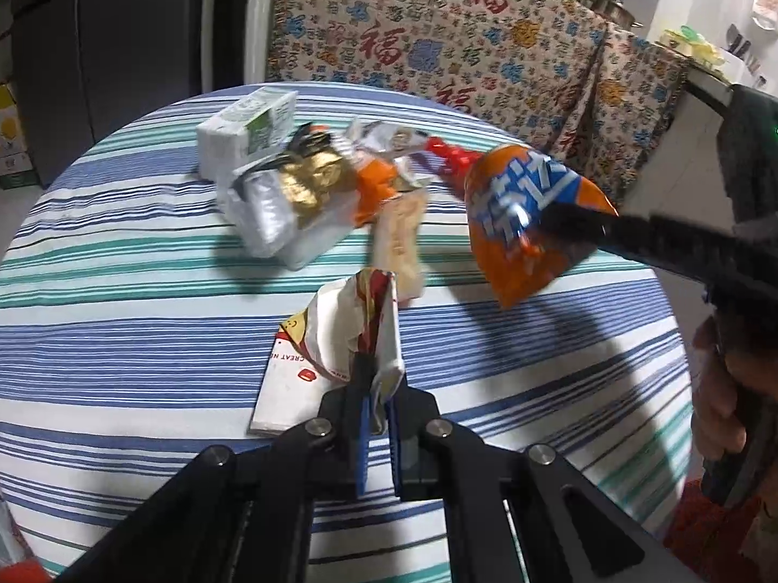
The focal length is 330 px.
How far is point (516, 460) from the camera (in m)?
0.065
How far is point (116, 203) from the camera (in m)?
0.202
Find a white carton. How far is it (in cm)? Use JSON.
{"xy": [247, 130], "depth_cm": 21.5}
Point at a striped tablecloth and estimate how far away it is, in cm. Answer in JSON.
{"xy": [112, 348], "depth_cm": 13.1}
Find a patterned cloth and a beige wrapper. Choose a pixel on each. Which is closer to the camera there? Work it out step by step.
Patterned cloth: at (436, 25), depth ≈ 67.6 cm
Beige wrapper: at (401, 241), depth ≈ 19.3 cm
Comparison: 19.3 < 67.6
Closer: beige wrapper
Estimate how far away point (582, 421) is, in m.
0.156
